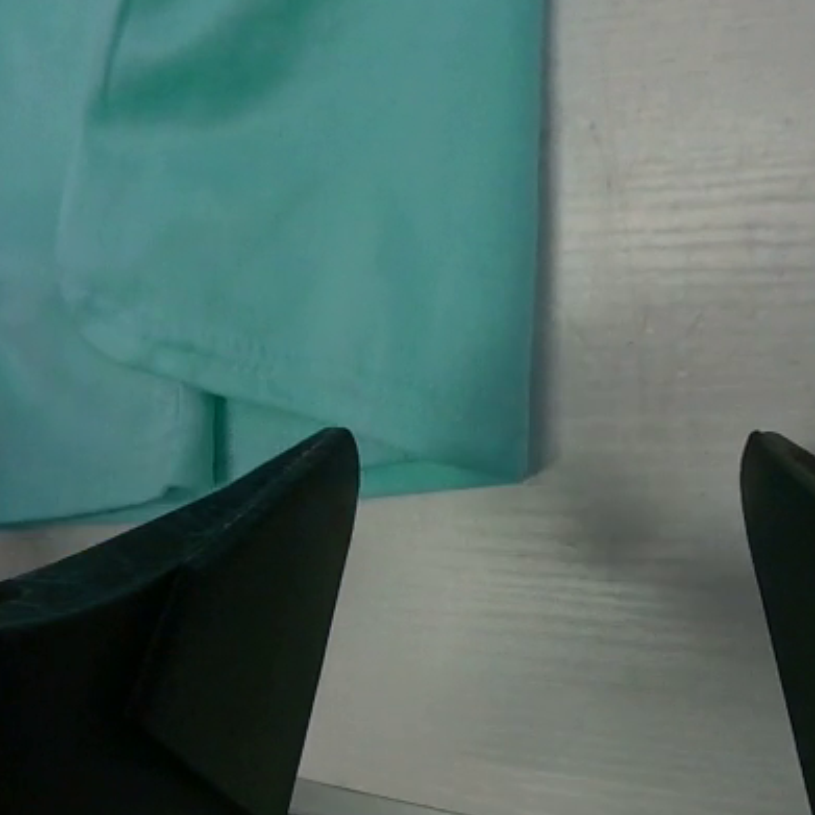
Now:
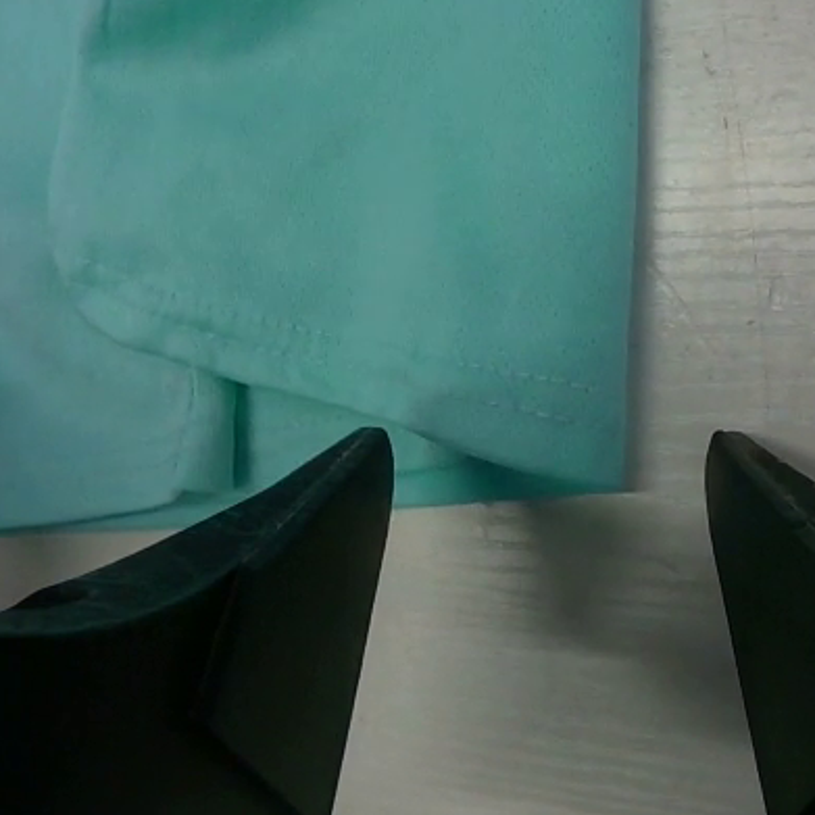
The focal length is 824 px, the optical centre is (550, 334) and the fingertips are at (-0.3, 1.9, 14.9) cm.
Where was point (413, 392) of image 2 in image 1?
[358, 402]
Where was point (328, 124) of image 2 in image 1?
[290, 180]
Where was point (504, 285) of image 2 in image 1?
[432, 313]
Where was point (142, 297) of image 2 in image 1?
[136, 323]
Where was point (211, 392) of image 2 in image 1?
[194, 404]
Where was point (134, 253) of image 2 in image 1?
[129, 287]
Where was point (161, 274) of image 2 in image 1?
[152, 304]
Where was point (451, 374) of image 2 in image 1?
[388, 386]
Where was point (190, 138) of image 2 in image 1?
[176, 191]
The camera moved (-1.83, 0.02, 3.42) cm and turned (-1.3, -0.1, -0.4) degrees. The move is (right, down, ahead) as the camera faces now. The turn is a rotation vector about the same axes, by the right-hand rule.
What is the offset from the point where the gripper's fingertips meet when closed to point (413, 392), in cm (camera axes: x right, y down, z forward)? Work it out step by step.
Match in image 1: (358, 402)
Lens distortion: small
Corrected for the turn = (358, 402) rotated by (1.3, 0.1, 0.4) degrees = (359, 382)
Disparity in x = 359 - 413 = -54 px
Pixels from centre = 359 - 550 = -191 px
Depth = (focal length · move right - pixels from centre · move ahead) / disparity = (824 · (-1.83) - (-191) · 3.42) / (-54) = (-1507.92 - (-653.22)) / (-54) = -854.7 / (-54) = 15.8 cm
Right of the camera = (x - centre x) · depth / focal length = (413 - 550) · 15.8 / 824 = -2.6 cm
Down from the camera = (y - centre y) · depth / focal length = (392 - 334) · 15.8 / 824 = 1.1 cm
Offset = (right, down, depth) - fingertips = (-2.6, 1.1, 15.8) - (-0.3, 1.9, 14.9) = (-2.3, -0.8, 0.9) cm
Between the fingers? maybe
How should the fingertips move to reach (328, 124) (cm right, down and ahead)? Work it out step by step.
Match in image 1: (290, 180)
Lens distortion: small
Corrected for the turn = (290, 180) rotated by (1.3, 0.1, 0.4) degrees = (292, 159)
Disparity in x = 292 - 328 = -36 px
Pixels from centre = 292 - 550 = -258 px
Depth = (focal length · move right - pixels from centre · move ahead) / disparity = (824 · (-1.83) - (-258) · 3.42) / (-36) = (-1507.92 - (-882.36)) / (-36) = -625.56 / (-36) = 17.4 cm
Right of the camera = (x - centre x) · depth / focal length = (328 - 550) · 17.4 / 824 = -4.7 cm
Down from the camera = (y - centre y) · depth / focal length = (124 - 334) · 17.4 / 824 = -4.4 cm
Offset = (right, down, depth) - fingertips = (-4.7, -4.4, 17.4) - (-0.3, 1.9, 14.9) = (-4.4, -6.3, 2.5) cm
Between the fingers? no
